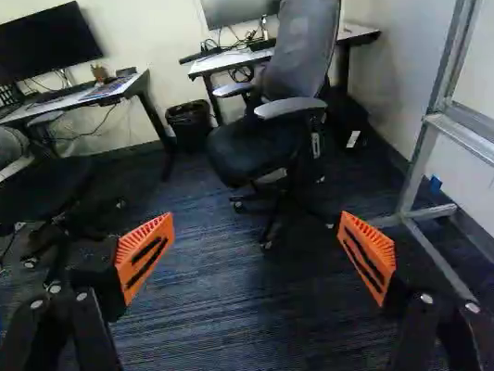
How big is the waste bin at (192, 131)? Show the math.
Physical span ≈ 44.4 cm
Opposite edges: (185, 103), (198, 150)
Apparent span = √((198 - 185)² + (150 - 103)²) = 49 px
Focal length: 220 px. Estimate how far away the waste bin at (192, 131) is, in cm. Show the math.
Distance from the camera = focal length × physical span / apparent span = 220 × 44.4 / 49 = 199.3 cm
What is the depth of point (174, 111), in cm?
198.4
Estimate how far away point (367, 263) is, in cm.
13.8
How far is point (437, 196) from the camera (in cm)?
119.4
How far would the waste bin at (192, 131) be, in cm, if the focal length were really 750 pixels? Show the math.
Distance from the camera = focal length × physical span / apparent span = 750 × 44.4 / 49 = 679.6 cm
